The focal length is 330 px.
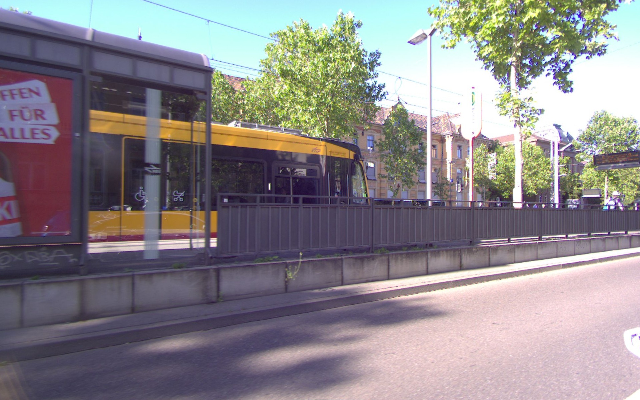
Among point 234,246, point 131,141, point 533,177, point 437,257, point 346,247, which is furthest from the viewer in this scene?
point 533,177

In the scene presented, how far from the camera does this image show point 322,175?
9640 millimetres

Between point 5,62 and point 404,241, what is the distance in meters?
6.12

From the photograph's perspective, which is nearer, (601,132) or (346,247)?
(346,247)

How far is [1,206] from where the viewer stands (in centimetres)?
341

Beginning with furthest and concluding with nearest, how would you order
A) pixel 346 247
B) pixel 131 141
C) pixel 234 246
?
pixel 131 141 > pixel 346 247 > pixel 234 246

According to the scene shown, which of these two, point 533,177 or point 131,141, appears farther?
point 533,177

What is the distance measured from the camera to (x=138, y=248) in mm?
4765

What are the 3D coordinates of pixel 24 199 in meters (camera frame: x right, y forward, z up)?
(-3.18, 3.51, 0.03)

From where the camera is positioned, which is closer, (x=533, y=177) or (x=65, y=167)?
(x=65, y=167)

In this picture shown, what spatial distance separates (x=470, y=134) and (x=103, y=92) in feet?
24.6

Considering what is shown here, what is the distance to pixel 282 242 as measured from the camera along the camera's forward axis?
5.03 m

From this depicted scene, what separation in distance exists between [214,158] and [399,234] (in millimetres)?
6568

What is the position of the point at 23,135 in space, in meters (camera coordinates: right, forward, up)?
(-3.20, 3.51, 0.69)

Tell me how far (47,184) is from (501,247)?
331 inches

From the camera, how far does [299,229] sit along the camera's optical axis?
16.9ft

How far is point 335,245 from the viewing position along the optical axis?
18.6 feet

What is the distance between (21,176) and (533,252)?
9.99 metres

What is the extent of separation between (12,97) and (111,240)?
2.74 meters

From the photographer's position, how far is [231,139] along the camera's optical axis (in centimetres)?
836

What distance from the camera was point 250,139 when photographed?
8604 mm

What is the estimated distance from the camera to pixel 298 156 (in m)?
9.26

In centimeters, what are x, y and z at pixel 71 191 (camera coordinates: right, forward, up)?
(-281, 368, 12)
